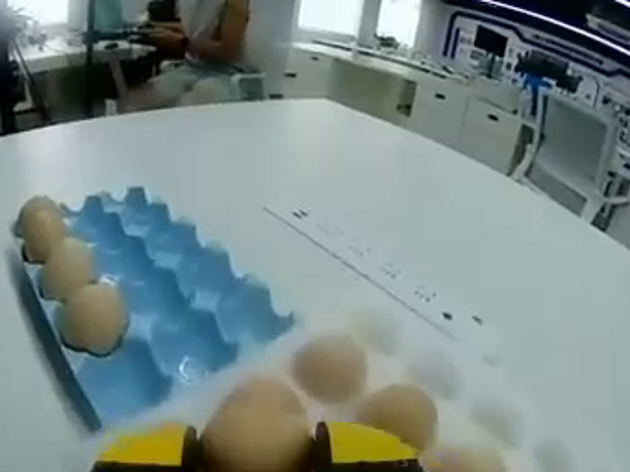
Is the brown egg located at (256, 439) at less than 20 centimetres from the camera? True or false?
true
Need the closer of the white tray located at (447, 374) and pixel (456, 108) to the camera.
white tray located at (447, 374)
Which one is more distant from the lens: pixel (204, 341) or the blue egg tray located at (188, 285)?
blue egg tray located at (188, 285)
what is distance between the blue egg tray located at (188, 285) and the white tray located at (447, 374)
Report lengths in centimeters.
19.3
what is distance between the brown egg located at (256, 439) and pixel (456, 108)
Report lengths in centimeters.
264.7
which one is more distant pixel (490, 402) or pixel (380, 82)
pixel (380, 82)
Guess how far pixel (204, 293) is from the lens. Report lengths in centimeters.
25.2
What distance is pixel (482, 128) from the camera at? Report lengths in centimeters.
230.2
